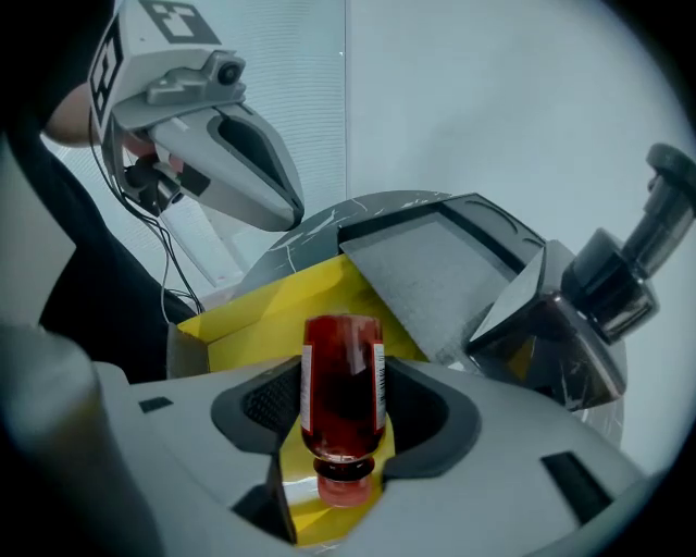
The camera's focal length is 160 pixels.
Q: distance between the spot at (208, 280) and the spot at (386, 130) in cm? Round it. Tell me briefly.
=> Roughly 150 centimetres in a straight line.
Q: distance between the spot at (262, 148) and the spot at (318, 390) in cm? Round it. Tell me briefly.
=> Roughly 16 centimetres in a straight line.
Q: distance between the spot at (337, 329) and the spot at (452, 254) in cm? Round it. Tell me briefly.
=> Roughly 13 centimetres in a straight line.
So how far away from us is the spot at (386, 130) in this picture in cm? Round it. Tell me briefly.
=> Somewhere near 61 centimetres.
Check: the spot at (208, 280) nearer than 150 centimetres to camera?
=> yes
